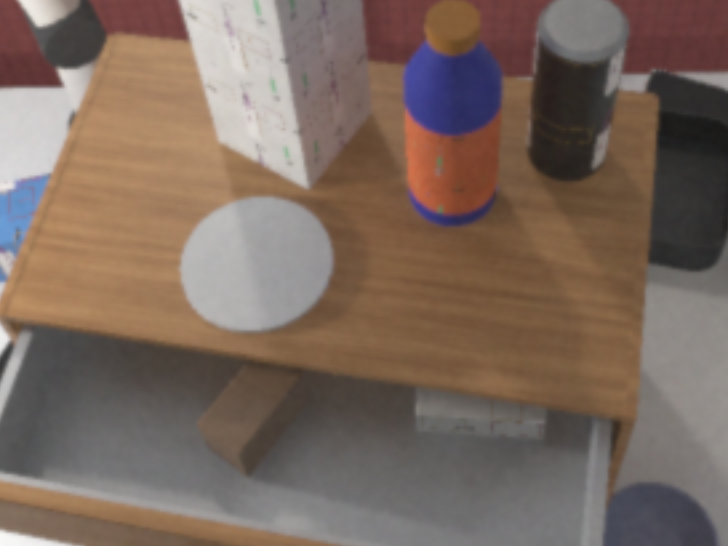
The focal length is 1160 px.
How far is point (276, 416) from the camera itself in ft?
2.490

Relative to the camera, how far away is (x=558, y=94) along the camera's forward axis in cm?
69.5

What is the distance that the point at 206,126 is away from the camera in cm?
81.7

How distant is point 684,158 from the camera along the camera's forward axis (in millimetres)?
1184

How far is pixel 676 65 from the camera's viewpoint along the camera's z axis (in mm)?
1719

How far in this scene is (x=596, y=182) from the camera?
775 mm

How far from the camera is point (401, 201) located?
77.7cm
